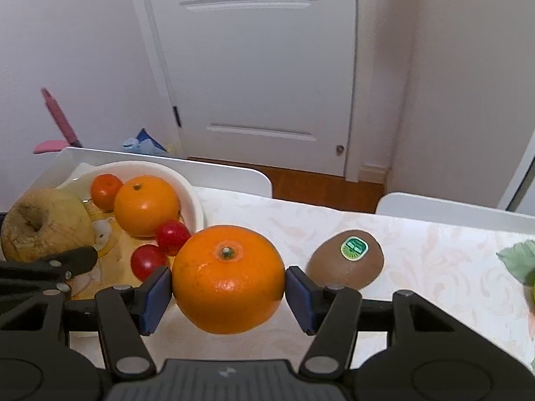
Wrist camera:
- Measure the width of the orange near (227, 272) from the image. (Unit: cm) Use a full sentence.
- The true width of the orange near (227, 272) is 4.7 centimetres.
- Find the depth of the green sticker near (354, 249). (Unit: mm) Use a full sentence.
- Measured from the camera, the green sticker near (354, 249) is 225 millimetres away.
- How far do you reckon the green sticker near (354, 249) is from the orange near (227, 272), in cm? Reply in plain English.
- Straight-line distance, the green sticker near (354, 249) to the orange near (227, 272): 13.9 centimetres.
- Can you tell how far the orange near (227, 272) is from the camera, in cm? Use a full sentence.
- From the viewpoint of this photo, the orange near (227, 272) is 12.4 centimetres away.
